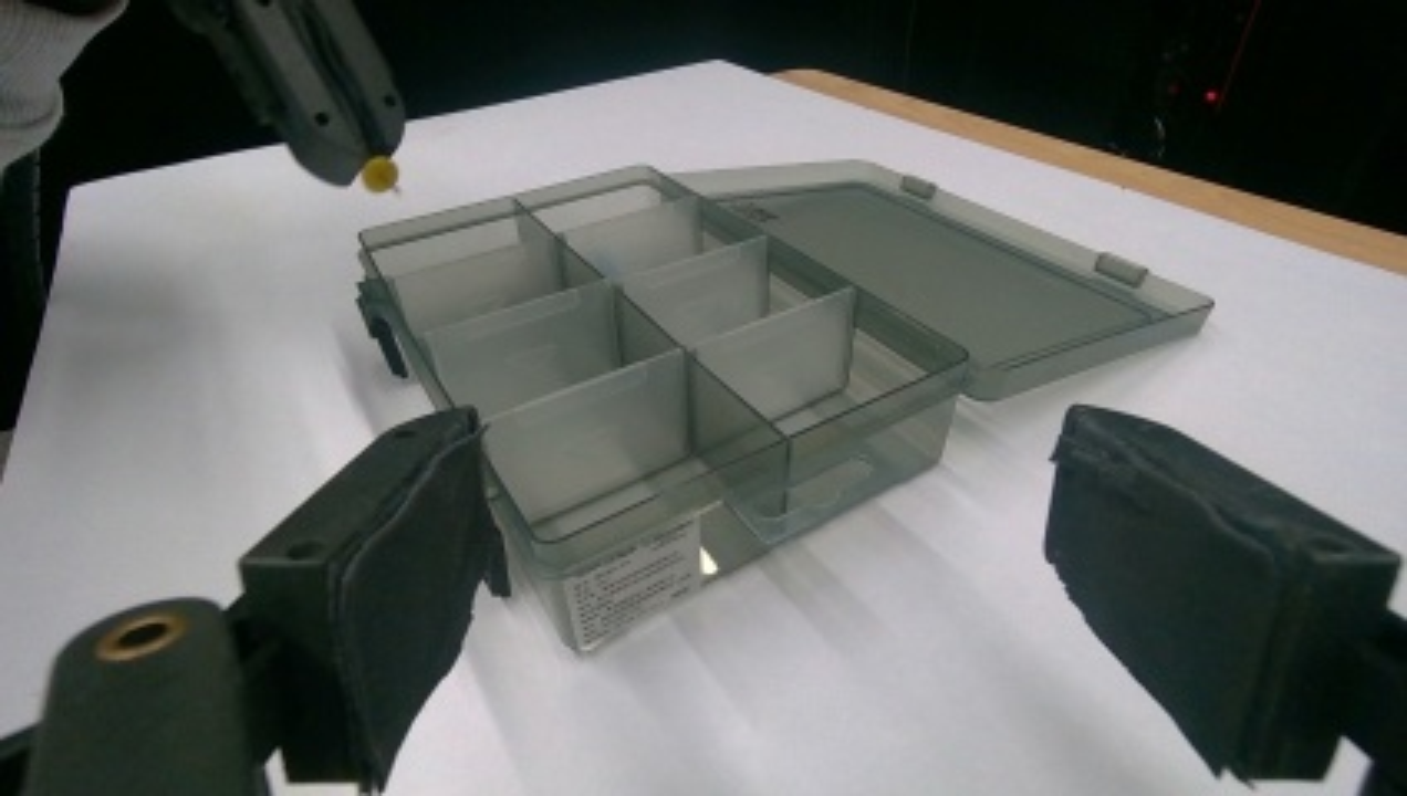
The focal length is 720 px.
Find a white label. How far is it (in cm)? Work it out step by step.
Position in the image: (648, 575)
Edge pixels: (571, 617), (698, 553)
Apparent size = √((698 − 571)² + (617 − 553)²) = 142 px
Real size ≈ 3.4 cm
Distance = focal length × real size / apparent size = 720 × 3.4 / 142 = 17.2 cm
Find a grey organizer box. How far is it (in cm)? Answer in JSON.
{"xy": [758, 373], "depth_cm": 22.8}
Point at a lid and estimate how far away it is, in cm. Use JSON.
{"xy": [1046, 306], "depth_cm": 29.2}
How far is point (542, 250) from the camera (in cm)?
27.2
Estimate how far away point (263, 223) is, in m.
0.398
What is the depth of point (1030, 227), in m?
0.343
